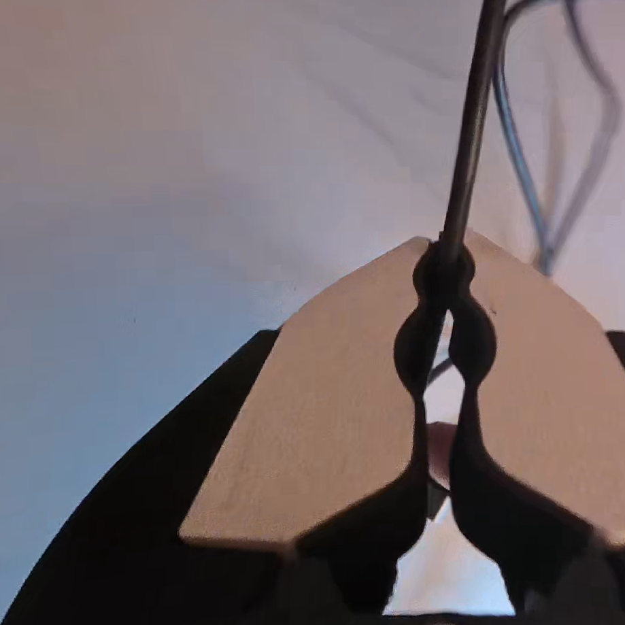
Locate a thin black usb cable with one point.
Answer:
(475, 105)

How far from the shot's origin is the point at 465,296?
10.0 cm

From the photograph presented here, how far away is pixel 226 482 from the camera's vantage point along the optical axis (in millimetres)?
76

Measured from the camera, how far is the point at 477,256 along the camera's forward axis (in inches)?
4.34

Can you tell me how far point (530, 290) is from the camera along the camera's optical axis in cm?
9.9

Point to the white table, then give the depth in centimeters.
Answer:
[111, 119], 23.8 centimeters

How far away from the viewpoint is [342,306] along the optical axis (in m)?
0.103

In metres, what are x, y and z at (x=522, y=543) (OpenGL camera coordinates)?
(0.027, -0.029, -0.067)

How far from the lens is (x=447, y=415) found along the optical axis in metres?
0.256

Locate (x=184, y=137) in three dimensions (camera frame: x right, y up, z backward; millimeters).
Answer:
(-47, 74, -241)

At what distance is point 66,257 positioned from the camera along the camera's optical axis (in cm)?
23.7

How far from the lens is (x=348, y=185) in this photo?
0.249m
